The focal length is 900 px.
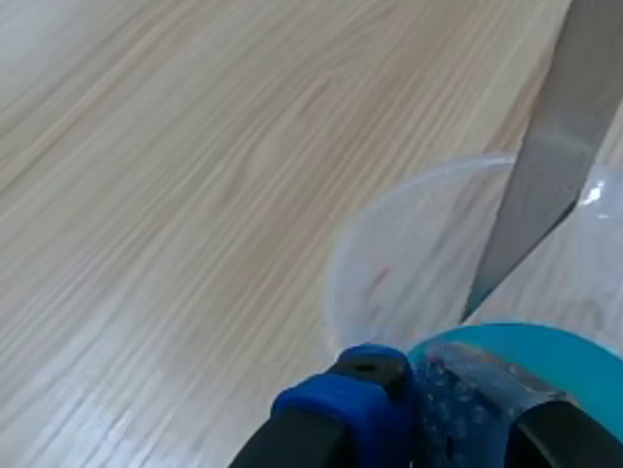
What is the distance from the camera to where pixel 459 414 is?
0.286 feet

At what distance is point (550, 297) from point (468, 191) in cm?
4.5

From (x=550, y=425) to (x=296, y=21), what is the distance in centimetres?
38.8

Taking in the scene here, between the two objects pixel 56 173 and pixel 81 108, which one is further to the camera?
pixel 81 108

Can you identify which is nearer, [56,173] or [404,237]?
[404,237]

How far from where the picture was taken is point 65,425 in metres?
0.275

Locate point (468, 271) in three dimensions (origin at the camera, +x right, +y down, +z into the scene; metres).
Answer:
(0.041, 0.010, 0.235)

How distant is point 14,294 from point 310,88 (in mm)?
158

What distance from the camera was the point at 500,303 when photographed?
0.248 m

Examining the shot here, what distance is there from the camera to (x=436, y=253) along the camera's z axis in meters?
0.227

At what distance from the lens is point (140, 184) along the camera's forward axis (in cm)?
36.0

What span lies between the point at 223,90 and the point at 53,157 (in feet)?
0.259

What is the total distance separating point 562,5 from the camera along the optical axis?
443mm

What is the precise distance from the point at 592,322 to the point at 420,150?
0.143m

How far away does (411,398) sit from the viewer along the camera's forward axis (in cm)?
9.5

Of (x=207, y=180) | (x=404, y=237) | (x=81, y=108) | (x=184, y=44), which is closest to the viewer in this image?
(x=404, y=237)

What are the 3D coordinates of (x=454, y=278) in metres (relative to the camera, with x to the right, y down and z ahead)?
(0.037, 0.012, 0.235)

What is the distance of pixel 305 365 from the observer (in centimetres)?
28.7

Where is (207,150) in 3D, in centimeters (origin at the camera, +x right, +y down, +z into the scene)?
(-4.2, -3.3, 37.5)

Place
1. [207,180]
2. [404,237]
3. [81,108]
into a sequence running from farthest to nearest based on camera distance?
[81,108] → [207,180] → [404,237]

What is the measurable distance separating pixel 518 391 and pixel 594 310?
0.164 m

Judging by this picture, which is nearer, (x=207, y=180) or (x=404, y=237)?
(x=404, y=237)

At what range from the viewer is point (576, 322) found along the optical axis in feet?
0.796
